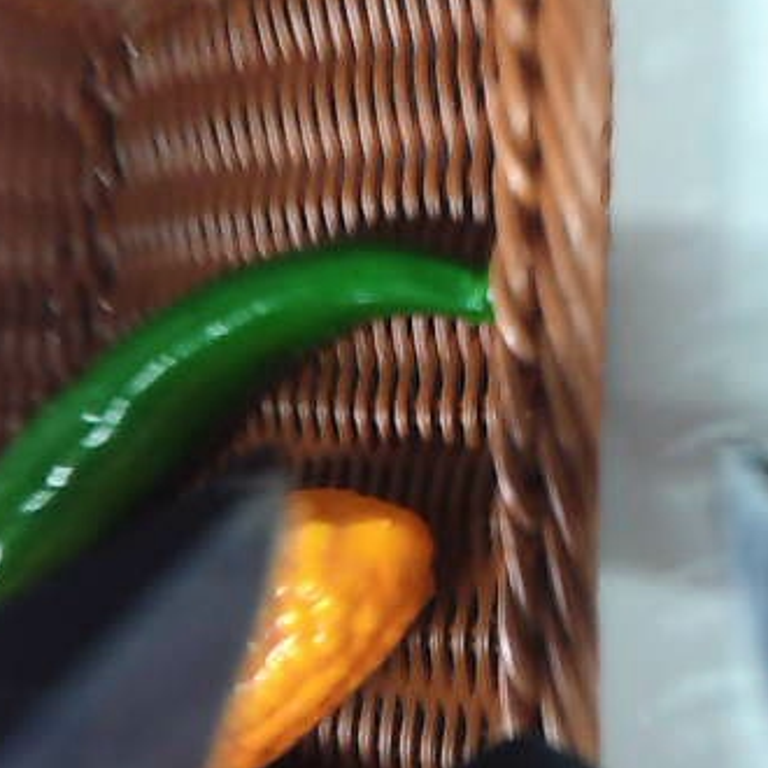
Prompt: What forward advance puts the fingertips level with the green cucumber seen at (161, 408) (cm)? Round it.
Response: 8 centimetres

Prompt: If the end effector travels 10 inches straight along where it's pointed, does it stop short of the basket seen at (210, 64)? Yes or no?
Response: no

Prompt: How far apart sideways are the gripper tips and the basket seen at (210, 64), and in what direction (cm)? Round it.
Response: left: 7 centimetres

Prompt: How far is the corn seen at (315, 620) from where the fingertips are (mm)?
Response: 50 millimetres

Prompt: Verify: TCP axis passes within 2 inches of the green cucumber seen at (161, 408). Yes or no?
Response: no

